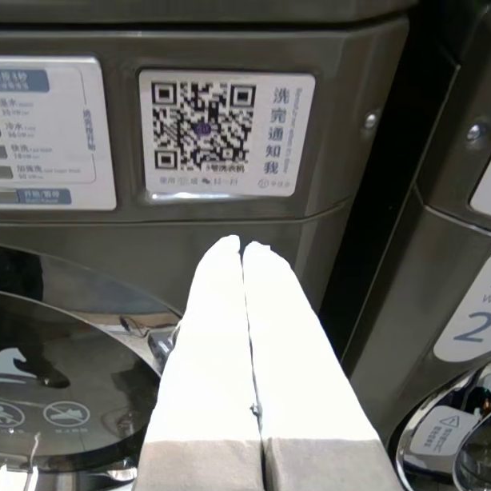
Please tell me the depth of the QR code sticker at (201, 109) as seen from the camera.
306 millimetres.
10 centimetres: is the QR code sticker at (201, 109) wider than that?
no
